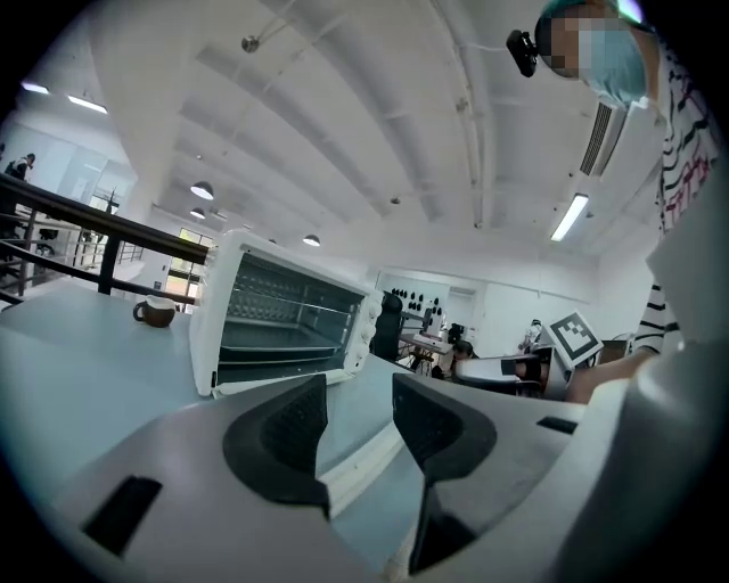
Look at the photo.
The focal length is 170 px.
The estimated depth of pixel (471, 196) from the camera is 2.8m.
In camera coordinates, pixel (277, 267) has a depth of 0.3m.
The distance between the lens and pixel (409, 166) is 2.7m.
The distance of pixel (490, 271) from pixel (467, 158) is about 2.4m.
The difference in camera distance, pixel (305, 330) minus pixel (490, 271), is -2.7m.
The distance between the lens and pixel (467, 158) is 1.9m.
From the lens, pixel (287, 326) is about 0.6m away.
